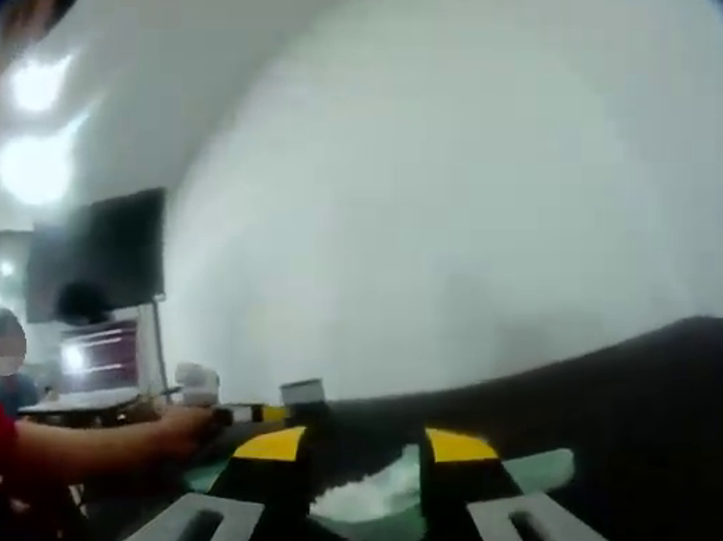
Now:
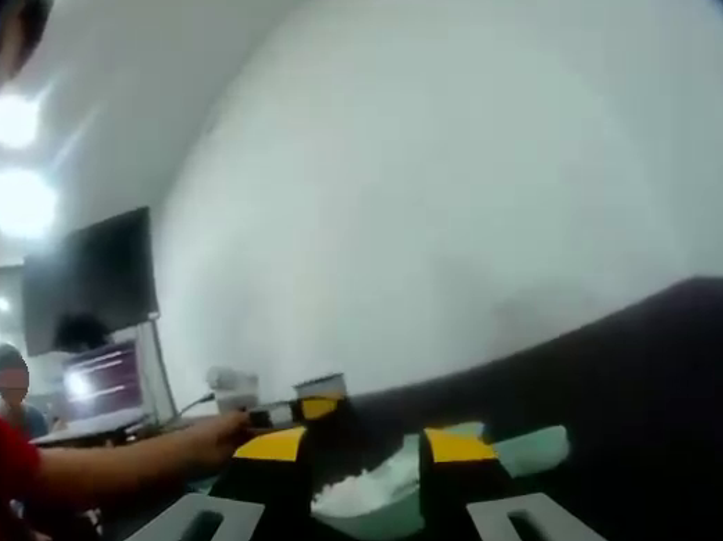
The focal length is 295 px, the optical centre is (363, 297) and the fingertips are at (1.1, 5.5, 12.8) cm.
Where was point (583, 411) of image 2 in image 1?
[589, 436]
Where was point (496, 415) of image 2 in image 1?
[498, 433]
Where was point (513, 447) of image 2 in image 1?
[520, 466]
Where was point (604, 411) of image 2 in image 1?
[609, 438]
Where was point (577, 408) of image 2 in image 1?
[583, 433]
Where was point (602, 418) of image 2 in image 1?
[607, 444]
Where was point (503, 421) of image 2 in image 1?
[507, 440]
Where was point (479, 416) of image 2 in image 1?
[481, 433]
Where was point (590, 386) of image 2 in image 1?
[594, 412]
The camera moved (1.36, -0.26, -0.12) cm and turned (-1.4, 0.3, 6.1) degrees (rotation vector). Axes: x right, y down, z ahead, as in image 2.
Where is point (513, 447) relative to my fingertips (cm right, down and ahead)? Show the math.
In image 1: (520, 466)
Lens distortion: too large to triangulate
Depth ≈ 14.1 cm
Right of the camera ≈ 8.9 cm
Down from the camera ≈ 8.9 cm
From the fingertips = (right, down, depth) - fingertips = (8.9, 8.9, 14.1) - (1.1, 5.5, 12.8) = (7.8, 3.4, 1.3) cm
Between the fingers? no
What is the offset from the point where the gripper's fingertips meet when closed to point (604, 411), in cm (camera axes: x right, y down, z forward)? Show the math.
In image 1: (609, 438)
Lens distortion: too large to triangulate
Depth ≈ 16.0 cm
Right of the camera ≈ 19.0 cm
Down from the camera ≈ 9.0 cm
From the fingertips = (right, down, depth) - fingertips = (19.0, 9.0, 16.0) - (1.1, 5.5, 12.8) = (17.9, 3.5, 3.2) cm
Between the fingers? no
